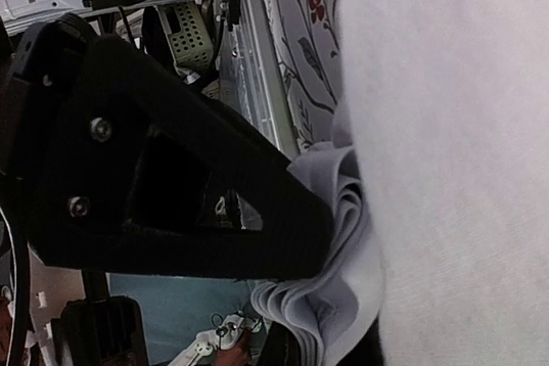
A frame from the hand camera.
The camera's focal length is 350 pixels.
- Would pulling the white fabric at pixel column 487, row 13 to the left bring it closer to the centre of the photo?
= yes
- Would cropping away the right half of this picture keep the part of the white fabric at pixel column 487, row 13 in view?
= no
